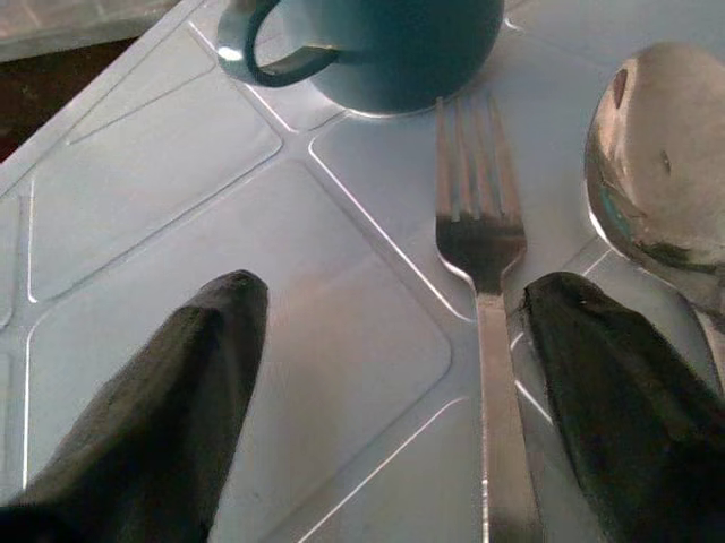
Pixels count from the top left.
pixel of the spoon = [650, 171]
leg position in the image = can't see any leg
